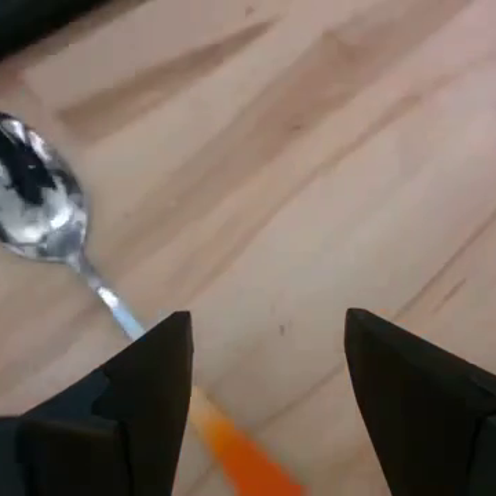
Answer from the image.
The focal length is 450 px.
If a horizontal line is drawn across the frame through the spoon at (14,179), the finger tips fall below it.
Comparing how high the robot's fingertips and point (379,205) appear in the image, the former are lower.
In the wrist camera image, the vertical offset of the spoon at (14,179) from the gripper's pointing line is 1.1 in up.
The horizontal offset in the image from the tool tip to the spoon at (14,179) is 3.2 in to the left.
